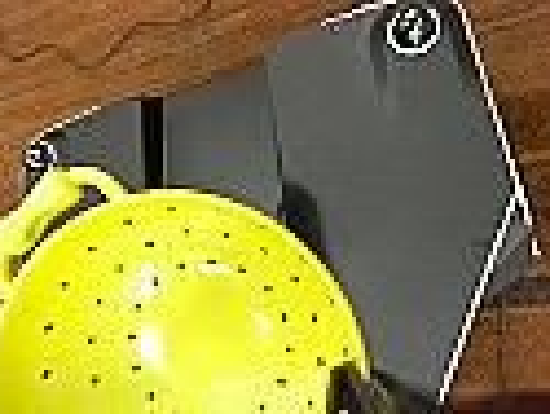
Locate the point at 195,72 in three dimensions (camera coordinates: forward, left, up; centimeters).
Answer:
(84.7, 16.5, 28.3)

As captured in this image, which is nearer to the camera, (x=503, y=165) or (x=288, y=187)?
(x=503, y=165)

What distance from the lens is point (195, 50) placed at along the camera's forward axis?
2.793 ft

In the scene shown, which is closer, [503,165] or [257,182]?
[503,165]

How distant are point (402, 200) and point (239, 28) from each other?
58.5cm

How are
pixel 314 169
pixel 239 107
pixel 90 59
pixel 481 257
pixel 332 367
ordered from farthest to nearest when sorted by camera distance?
pixel 90 59 > pixel 239 107 > pixel 314 169 > pixel 481 257 > pixel 332 367

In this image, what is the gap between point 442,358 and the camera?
0.353m

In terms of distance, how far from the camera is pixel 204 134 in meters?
0.570

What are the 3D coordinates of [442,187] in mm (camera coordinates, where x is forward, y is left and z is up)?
(389, -167, 20)

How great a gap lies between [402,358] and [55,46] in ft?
3.452

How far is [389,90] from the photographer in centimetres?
42.9

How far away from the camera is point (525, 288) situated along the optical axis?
583mm

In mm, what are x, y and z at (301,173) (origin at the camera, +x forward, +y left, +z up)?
(450, -30, 38)

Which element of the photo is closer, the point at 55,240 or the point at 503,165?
the point at 55,240

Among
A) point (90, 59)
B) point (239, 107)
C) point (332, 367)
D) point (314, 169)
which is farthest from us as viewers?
point (90, 59)

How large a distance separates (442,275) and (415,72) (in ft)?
0.711

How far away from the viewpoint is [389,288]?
387 millimetres

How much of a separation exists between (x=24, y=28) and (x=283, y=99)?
2.994 ft

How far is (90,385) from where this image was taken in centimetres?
13.6

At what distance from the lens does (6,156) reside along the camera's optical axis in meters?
1.032

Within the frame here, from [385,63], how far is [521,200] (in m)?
0.203

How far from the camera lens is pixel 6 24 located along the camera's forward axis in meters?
1.065

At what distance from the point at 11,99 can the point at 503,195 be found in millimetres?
1141
